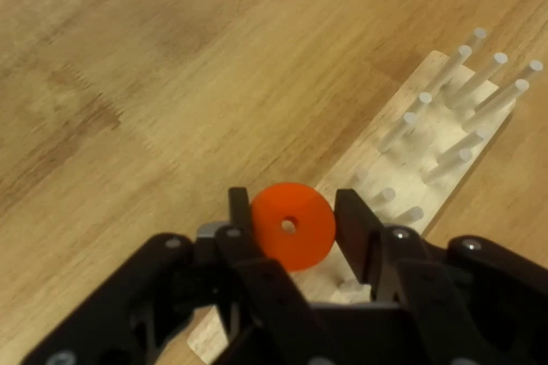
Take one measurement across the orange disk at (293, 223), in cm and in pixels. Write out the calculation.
Actual size: about 3.7 cm
Opposite edges: (285, 182), (304, 269)
Apparent size = sqrt((304 - 285)^2 + (269 - 182)^2) = 89 px
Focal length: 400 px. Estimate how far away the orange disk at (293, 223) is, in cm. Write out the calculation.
Distance from the camera = focal length * actual size / apparent size = 400 * 3.7 / 89 = 16.6 cm
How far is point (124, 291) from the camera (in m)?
0.097
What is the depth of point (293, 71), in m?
0.250
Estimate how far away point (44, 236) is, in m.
0.215
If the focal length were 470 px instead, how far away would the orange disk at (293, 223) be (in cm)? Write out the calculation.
Distance from the camera = focal length * actual size / apparent size = 470 * 3.7 / 89 = 19.5 cm
